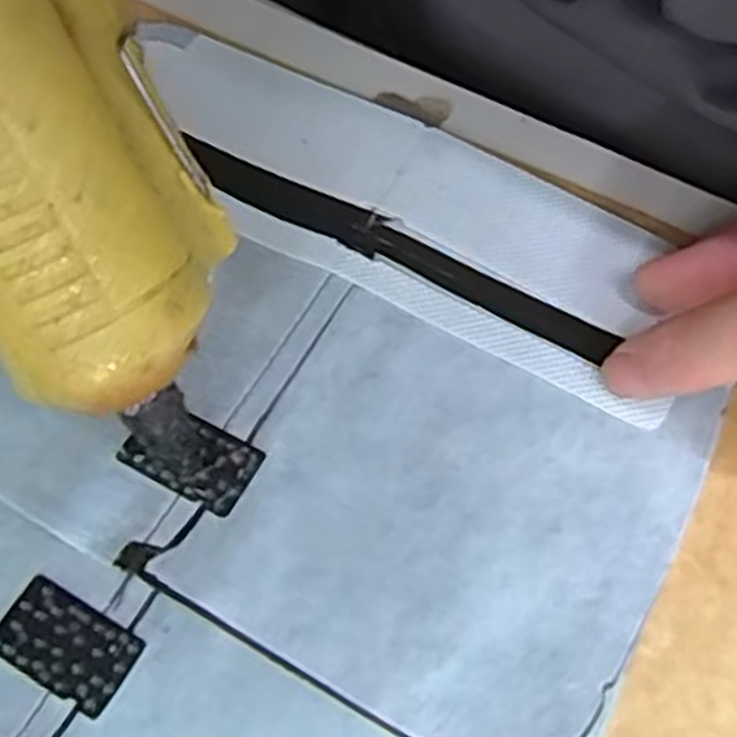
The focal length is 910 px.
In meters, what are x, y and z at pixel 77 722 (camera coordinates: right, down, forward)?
(-0.055, 0.067, 0.192)

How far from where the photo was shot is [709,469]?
0.655 feet

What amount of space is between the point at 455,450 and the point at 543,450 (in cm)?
2.0

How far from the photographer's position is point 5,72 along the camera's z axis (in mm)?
151

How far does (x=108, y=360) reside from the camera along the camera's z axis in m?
0.169

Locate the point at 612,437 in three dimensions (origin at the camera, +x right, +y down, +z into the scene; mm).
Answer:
(55, 15, 203)

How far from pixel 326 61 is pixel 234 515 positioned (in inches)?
5.28

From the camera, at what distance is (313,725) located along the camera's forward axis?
0.188 meters

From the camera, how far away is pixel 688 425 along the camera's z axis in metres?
0.203

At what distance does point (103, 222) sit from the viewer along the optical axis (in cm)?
16.3

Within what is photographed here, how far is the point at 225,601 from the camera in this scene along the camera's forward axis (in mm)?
195

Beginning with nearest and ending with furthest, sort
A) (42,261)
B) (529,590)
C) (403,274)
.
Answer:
(42,261) → (529,590) → (403,274)

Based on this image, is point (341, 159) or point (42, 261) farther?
point (341, 159)

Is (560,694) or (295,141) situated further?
(295,141)

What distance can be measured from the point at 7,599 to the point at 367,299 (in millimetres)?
98

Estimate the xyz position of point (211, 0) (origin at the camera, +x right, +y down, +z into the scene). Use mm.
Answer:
(-46, -110, 267)

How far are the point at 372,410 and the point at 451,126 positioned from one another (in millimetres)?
87

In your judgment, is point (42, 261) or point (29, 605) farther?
point (29, 605)

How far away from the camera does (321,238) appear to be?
0.228 meters

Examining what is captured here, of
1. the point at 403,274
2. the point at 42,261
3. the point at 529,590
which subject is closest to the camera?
the point at 42,261

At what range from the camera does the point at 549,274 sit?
8.73 inches

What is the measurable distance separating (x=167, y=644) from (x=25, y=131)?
10.4 cm

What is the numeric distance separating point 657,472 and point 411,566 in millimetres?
57
